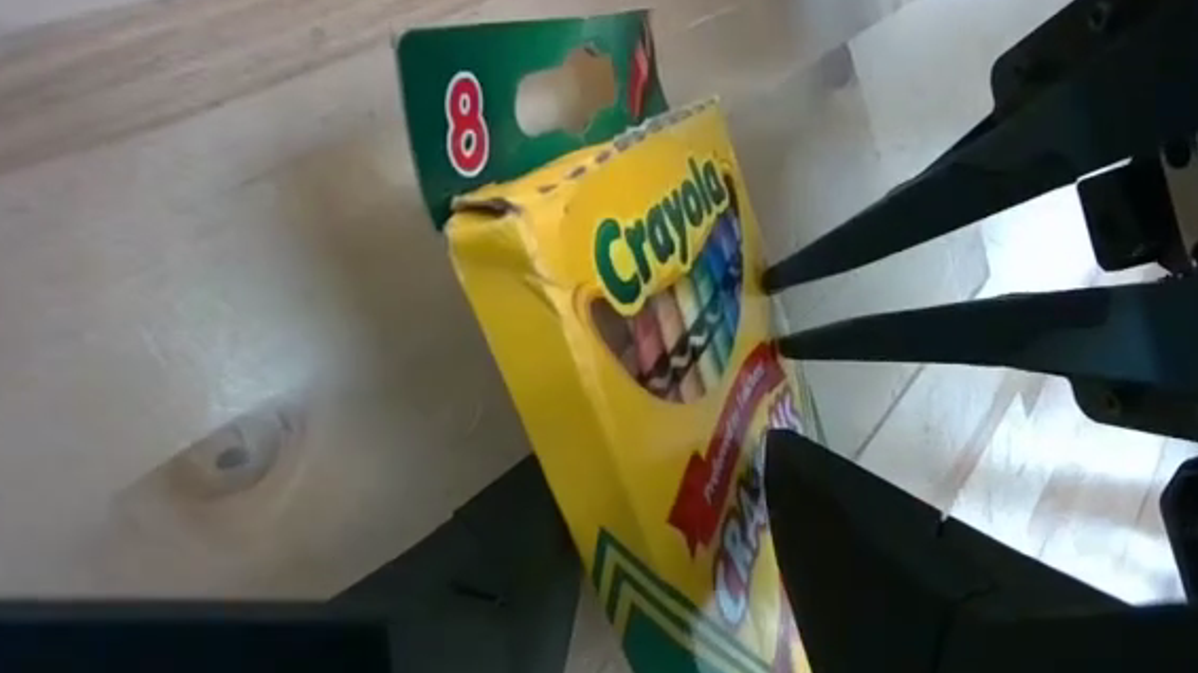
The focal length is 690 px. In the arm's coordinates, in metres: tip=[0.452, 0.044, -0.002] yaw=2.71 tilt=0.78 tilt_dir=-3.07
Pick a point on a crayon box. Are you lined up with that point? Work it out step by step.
Crayon box: at (636, 371)
Spot straight below the gripper: (683, 453)
Offset right in the image ~ -0.022 m
Offset up in the image ~ 0.014 m
Image right, in the arm's axes = (cos(yaw), sin(yaw)) = (cos(2.71), sin(2.71)) = (-0.908, 0.418)
Image up, in the arm's axes = (-sin(yaw), cos(yaw)) = (-0.418, -0.908)
Move = offset right * image right + offset up * image up = -0.022 * (-0.908, 0.418) + 0.014 * (-0.418, -0.908) = (0.014, -0.022) m
New position = tip + move = (0.452, 0.044) + (0.014, -0.022) = (0.466, 0.022) m
Length of the move = sqrt(0.014**2 + (-0.022)**2) = 0.026 m
Lined up (within 0.02 m)? 0.026 >= 0.02, so no
